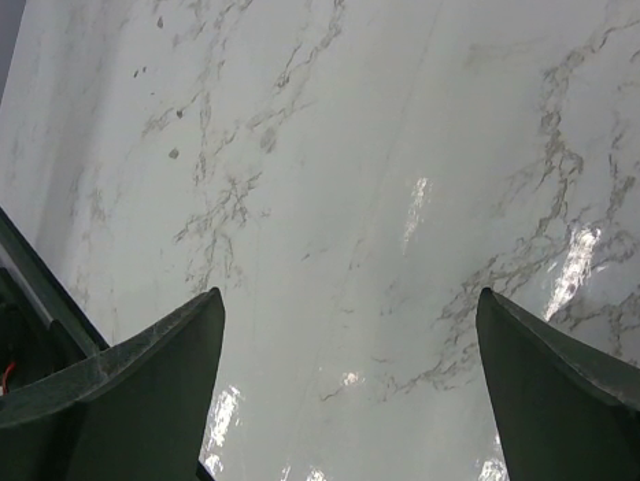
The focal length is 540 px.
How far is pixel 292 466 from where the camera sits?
236 mm

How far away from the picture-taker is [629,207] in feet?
0.49

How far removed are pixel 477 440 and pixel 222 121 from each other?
0.707ft

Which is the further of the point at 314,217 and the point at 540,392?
the point at 314,217

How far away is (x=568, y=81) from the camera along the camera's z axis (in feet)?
0.55

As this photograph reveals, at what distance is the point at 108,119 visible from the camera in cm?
41.8

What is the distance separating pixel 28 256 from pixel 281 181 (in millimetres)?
359

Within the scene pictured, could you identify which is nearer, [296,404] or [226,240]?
[296,404]

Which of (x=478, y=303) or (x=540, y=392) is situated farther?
(x=478, y=303)

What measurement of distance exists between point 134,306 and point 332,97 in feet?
0.65

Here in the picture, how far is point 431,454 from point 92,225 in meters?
0.32

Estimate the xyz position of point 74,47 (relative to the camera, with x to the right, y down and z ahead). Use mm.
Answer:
(-220, -174, 491)

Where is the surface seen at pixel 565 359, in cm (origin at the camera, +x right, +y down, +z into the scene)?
(4.4, 2.1, 9.3)

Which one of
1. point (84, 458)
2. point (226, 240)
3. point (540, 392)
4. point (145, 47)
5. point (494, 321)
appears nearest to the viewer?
point (84, 458)

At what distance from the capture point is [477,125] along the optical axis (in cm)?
18.8

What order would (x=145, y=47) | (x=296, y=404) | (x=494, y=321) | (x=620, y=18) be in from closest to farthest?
(x=494, y=321) < (x=620, y=18) < (x=296, y=404) < (x=145, y=47)

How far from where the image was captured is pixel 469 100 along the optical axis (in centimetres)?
19.2

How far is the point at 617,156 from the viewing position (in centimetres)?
15.3

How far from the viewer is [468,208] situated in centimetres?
18.7

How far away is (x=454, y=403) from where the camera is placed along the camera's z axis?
7.20 inches

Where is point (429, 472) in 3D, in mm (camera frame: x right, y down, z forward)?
(39, 81, 187)

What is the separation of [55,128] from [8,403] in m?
0.48

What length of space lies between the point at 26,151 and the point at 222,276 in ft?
1.23
